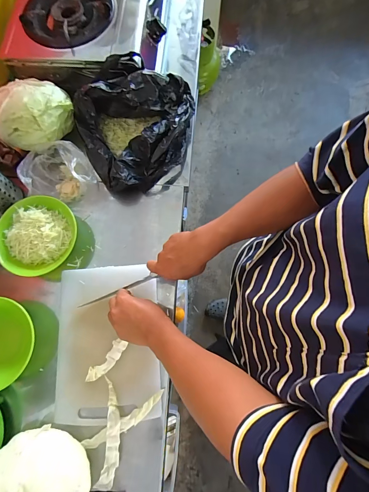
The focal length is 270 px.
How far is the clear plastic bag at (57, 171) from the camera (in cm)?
60.0
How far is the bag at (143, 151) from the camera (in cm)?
61.6
